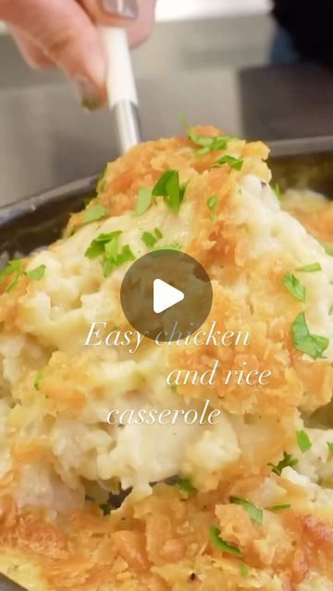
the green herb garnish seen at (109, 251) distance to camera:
449 millimeters
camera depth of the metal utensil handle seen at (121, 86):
544 millimeters
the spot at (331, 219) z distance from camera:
541 millimeters
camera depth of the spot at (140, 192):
469 millimeters
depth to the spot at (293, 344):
420 millimeters
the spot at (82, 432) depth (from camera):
420 millimeters
